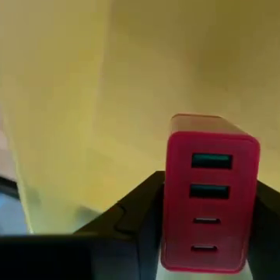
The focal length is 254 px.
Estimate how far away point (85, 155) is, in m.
0.19
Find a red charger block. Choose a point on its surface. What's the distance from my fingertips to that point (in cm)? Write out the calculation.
Where the fingertips would meet: at (201, 181), depth: about 10.9 cm
Red charger block: at (207, 194), depth: about 7.8 cm
Forward = object depth - fingertip depth = 7.8 - 10.9 = -3.1 cm
Right of the fingertips: about -0.1 cm
Down from the fingertips: about -0.1 cm
Total distance = sqrt(forward^2 + right^2 + down^2) = sqrt((-3.1)^2 + (-0.1)^2 + (-0.1)^2) = 3.1 cm
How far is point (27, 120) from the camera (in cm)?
17.0
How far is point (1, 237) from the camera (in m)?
0.04
